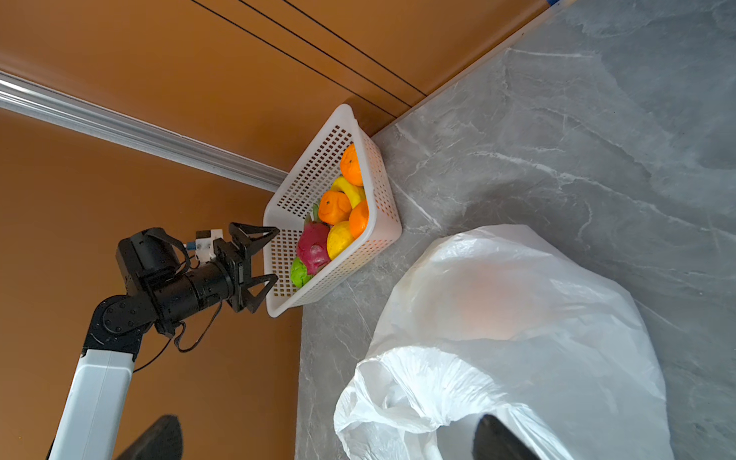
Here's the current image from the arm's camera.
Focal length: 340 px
Estimate how far from the lens pixel (31, 368) is.
1: 866 mm
2: 472 mm
2
how far away is pixel (362, 135) from pixel (575, 177)
1: 2848 mm
2: 1343 mm
3: 299 mm
4: 633 mm
3
Pixel (362, 135) or pixel (238, 408): which one is nearer the camera?
1: pixel (362, 135)
2: pixel (238, 408)
1
Distance of pixel (479, 324) from the lens?
1: 559 mm
2: 130 mm
3: 344 mm
4: 212 mm
3
At what distance from the camera does pixel (575, 177) appear?
1: 121 mm
2: 218 mm
3: 67 mm
4: 394 mm
4
Estimate the distance from the camera to pixel (105, 220).
1: 5356 mm
2: 592 mm
3: 2570 mm
4: 1233 mm
2
What's the z-distance of pixel (539, 103) from the camera?
1: 63 mm
2: 231 mm
3: 443 mm
4: 120 mm
3
